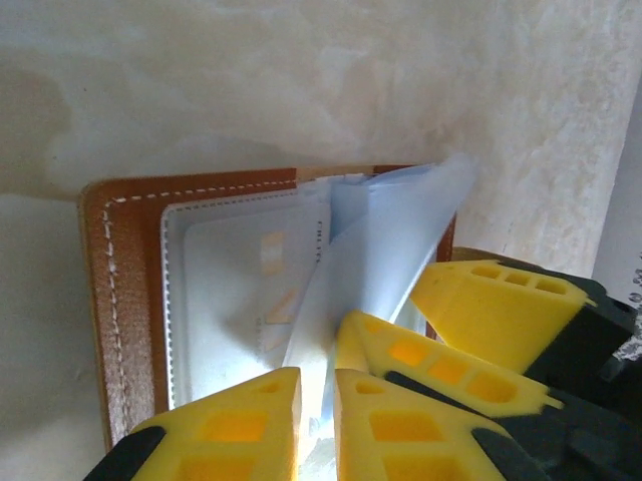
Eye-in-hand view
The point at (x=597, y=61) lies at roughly 0.313 m from the camera.
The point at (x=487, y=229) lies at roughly 0.232 m from the camera.
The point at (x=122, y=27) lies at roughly 0.080 m from the camera.
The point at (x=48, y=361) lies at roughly 0.084 m from the camera.
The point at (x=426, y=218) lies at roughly 0.160 m from the camera.
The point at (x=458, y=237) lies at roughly 0.208 m from the camera.
